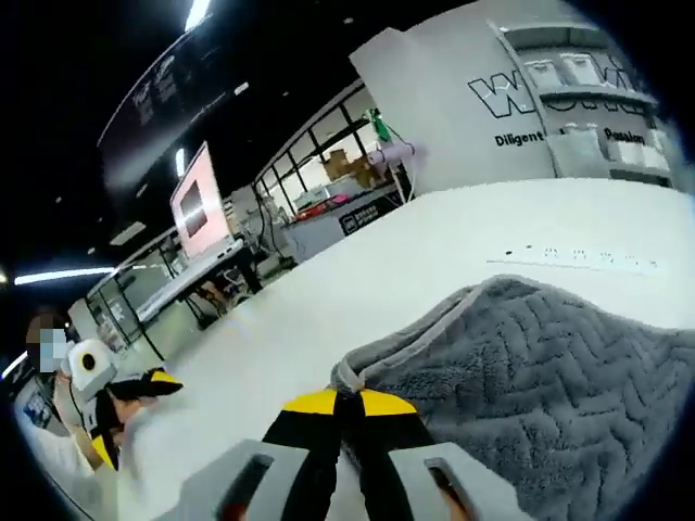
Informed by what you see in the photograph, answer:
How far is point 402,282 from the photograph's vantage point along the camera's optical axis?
0.31 m

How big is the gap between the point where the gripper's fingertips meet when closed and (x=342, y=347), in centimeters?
10.7

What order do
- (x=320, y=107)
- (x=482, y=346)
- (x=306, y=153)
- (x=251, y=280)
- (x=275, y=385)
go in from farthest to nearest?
(x=306, y=153), (x=320, y=107), (x=251, y=280), (x=275, y=385), (x=482, y=346)

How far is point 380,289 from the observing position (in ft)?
1.04

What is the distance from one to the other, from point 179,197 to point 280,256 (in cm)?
394.3

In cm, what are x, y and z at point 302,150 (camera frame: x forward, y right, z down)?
(436.3, -101.8, -283.9)

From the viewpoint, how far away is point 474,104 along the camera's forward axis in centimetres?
151.1

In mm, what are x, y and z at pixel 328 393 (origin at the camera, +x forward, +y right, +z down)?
(100, -10, 55)

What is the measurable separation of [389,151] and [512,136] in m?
1.29

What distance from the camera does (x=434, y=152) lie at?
207.2 cm

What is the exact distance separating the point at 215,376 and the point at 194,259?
0.44 m

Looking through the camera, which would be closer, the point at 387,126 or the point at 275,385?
the point at 275,385

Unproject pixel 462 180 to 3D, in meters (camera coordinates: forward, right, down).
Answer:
(2.074, 1.213, -1.064)

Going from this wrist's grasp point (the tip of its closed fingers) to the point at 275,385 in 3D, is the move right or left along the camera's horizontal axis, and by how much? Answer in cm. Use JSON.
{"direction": "left", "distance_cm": 8.8}

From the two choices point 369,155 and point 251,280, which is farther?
point 369,155

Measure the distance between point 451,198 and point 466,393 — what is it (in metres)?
0.73

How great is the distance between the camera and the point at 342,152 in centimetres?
248.8

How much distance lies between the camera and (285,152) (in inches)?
185.70

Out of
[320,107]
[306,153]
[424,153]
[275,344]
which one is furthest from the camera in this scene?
[306,153]

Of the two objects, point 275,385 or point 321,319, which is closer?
point 275,385

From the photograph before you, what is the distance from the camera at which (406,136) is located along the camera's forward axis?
2.14m

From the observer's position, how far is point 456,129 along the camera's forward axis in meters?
1.79

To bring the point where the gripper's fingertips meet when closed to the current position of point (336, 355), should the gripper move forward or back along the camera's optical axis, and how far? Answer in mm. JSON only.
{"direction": "forward", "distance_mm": 98}

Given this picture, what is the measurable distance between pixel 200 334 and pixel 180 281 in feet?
0.49

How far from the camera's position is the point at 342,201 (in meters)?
2.25

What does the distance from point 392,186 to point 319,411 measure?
2591 millimetres

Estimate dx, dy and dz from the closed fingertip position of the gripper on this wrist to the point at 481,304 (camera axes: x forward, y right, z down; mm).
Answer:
(14, 82, -38)
